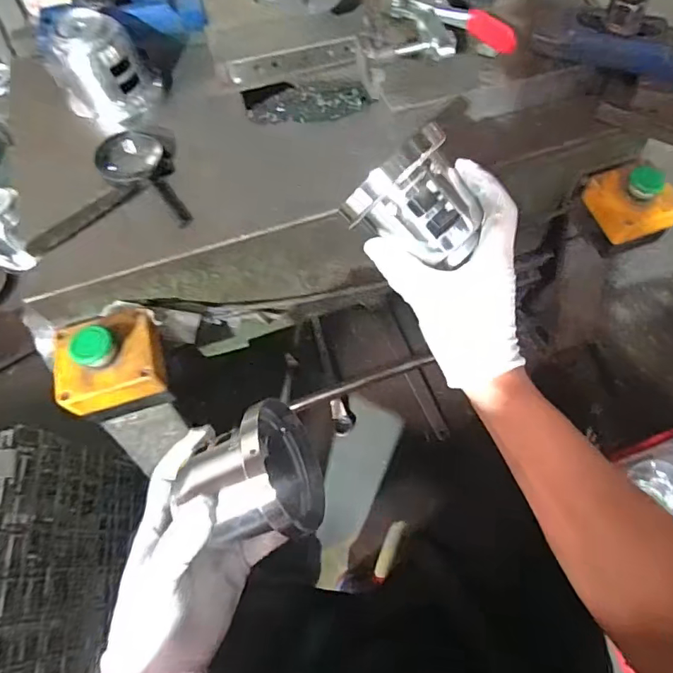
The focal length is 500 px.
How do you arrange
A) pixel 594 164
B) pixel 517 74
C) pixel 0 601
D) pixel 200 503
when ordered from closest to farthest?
pixel 200 503, pixel 517 74, pixel 594 164, pixel 0 601

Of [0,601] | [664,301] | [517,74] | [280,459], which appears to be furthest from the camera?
[664,301]

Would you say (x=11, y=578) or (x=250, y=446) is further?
(x=11, y=578)

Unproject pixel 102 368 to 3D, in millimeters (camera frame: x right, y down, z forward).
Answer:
(-194, 26, 452)

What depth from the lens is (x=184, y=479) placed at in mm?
352

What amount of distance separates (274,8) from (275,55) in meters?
0.044

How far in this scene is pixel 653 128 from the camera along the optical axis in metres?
0.458

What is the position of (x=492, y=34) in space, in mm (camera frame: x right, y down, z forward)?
(129, -250, 384)

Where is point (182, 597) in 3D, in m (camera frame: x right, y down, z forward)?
(-0.092, 0.159, 0.333)

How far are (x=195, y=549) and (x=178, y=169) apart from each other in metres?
0.351

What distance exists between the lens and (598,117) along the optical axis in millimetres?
463

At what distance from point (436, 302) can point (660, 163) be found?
5.534ft

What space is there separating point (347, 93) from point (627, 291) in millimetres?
1026

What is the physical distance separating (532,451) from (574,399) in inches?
39.80

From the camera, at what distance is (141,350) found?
45.8 centimetres

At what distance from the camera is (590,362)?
1.221m

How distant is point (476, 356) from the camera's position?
0.326 m

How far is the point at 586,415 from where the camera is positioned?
1212 mm

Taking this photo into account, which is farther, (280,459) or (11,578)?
(11,578)

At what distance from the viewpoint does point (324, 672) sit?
49.2 cm

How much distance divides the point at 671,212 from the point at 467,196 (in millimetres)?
306

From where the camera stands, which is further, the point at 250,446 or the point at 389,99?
the point at 389,99

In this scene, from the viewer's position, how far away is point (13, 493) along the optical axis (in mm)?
701
